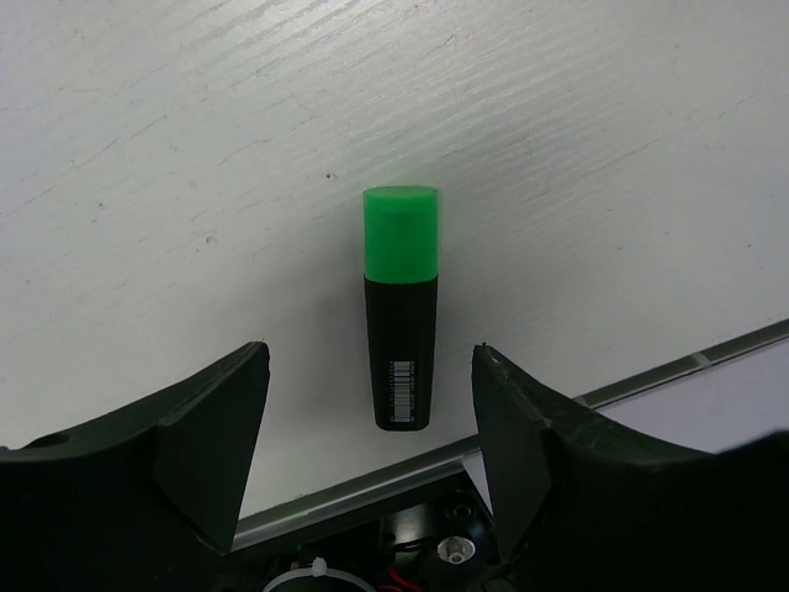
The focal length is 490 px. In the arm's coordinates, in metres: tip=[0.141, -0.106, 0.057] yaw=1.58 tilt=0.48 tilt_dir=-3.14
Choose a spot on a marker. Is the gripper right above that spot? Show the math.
Marker: pixel (401, 215)
Spot straight below the gripper: (371, 308)
Gap right in the image ≈ 0.010 m
Gap up in the image ≈ 0.036 m
Image right, in the arm's axes = (cos(yaw), sin(yaw)) = (cos(1.58), sin(1.58)) = (-0.009, 1.000)
Image up, in the arm's axes = (-sin(yaw), cos(yaw)) = (-1.000, -0.009)
Move = gap right · image right + gap up · image up = 0.010 · (-0.009, 1.000) + 0.036 · (-1.000, -0.009) = (-0.036, 0.010) m
Target = tip + move = (0.141, -0.106) + (-0.036, 0.010) = (0.105, -0.096) m
Distance to move = √((-0.036)² + 0.010²) = 0.037 m
Lined up (within 0.02 m)? 0.037 ≥ 0.02, so no
